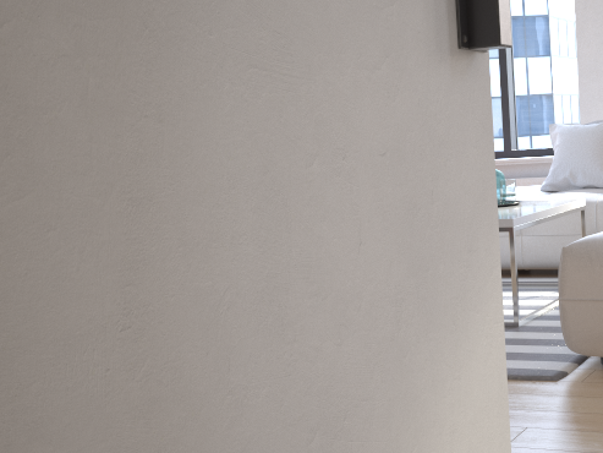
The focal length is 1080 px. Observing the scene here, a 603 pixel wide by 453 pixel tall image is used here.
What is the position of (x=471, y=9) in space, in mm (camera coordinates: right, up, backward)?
(259, 331, -1641)

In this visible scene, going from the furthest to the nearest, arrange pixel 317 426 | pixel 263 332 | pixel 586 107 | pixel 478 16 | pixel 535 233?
pixel 586 107
pixel 535 233
pixel 478 16
pixel 317 426
pixel 263 332

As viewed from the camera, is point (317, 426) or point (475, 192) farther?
point (475, 192)

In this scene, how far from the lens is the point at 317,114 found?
1.24 meters

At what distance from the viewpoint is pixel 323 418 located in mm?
1234

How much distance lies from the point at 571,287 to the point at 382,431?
223 cm

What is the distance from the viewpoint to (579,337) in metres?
3.47

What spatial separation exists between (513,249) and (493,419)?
8.57 ft

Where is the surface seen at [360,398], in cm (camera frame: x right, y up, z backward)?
(7, -21, -131)

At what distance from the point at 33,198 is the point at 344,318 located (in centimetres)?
52

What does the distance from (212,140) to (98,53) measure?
175 mm

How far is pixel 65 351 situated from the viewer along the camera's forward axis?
2.86 ft

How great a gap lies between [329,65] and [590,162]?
5.15 meters

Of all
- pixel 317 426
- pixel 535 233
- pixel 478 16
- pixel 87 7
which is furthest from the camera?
pixel 535 233

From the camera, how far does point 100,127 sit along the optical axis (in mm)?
913

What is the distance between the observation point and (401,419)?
1417mm

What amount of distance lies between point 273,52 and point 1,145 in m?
0.41

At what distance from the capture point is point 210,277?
41.2 inches

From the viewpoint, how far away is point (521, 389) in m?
3.28

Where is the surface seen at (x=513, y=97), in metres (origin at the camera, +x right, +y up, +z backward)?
(1.59, 0.97, -8.05)

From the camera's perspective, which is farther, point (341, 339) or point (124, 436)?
point (341, 339)

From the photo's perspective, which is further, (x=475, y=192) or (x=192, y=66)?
(x=475, y=192)

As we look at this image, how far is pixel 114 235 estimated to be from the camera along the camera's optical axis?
0.92 metres
